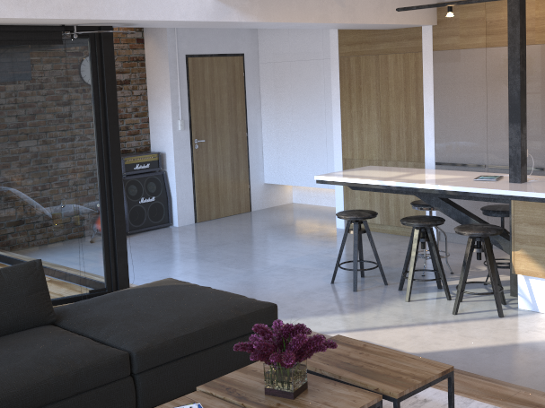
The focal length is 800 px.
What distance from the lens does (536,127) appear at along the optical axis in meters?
7.53

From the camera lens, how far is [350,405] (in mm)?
3102

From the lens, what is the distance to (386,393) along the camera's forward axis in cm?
323

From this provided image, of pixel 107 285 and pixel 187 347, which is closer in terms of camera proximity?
pixel 187 347

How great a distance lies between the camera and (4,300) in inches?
161

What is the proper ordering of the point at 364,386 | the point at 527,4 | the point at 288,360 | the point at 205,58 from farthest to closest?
the point at 205,58 → the point at 527,4 → the point at 364,386 → the point at 288,360

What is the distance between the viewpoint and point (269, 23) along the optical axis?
21.5 ft

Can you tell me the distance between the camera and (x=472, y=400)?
13.0 feet

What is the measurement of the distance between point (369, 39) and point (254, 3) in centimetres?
274

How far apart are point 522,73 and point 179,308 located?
3332mm

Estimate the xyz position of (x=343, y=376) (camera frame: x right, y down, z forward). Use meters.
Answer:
(0.30, 0.72, 3.40)

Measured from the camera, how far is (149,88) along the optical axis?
992 cm

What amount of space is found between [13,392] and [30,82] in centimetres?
290

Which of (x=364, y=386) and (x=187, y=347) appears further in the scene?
(x=187, y=347)

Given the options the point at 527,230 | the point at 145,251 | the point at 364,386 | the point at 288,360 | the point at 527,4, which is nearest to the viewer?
the point at 288,360

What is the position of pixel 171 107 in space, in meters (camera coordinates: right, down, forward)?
(-1.24, -1.19, 9.67)

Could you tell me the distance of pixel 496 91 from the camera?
7747 millimetres

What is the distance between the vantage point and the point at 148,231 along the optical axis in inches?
381

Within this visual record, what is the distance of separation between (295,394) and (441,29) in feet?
18.8

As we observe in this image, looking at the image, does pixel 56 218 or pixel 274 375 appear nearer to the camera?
pixel 274 375

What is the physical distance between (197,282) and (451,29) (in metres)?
3.57

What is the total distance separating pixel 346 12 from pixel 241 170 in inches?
154

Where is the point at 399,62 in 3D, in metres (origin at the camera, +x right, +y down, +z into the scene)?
(1.35, -1.51, 8.46)
